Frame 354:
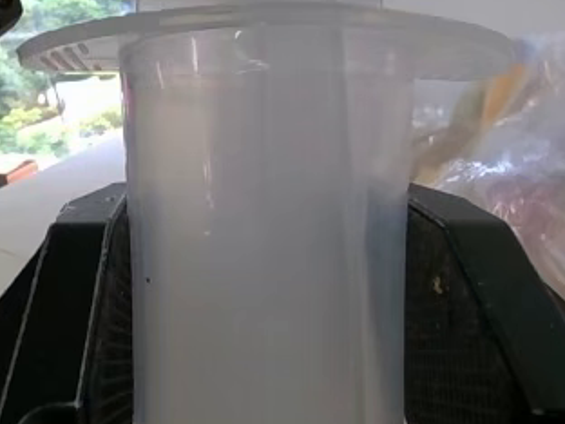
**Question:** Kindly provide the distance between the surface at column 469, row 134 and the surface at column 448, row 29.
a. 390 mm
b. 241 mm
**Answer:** a

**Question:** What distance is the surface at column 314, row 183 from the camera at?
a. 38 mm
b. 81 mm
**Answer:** b

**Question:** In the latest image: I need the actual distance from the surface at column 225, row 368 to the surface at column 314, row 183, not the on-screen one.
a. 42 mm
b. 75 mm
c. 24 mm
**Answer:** c

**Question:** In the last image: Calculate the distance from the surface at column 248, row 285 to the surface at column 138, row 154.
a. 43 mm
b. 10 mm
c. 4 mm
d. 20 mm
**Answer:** d

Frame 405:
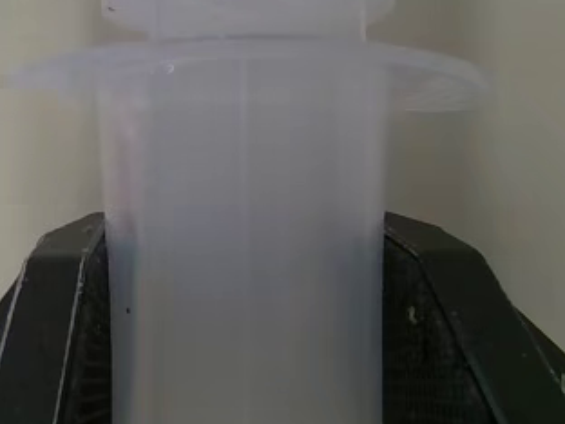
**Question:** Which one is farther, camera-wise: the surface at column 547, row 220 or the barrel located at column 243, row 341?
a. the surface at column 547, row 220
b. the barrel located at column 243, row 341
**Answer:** a

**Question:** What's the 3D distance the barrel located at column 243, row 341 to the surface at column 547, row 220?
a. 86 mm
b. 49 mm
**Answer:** b

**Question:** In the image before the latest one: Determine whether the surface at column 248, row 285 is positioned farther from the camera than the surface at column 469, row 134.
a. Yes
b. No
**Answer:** b

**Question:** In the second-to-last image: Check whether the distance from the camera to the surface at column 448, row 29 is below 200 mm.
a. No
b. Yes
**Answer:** b

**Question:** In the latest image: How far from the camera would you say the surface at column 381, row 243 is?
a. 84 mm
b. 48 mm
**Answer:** a

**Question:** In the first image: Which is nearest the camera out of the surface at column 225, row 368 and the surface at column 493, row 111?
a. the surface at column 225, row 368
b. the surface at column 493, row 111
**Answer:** a

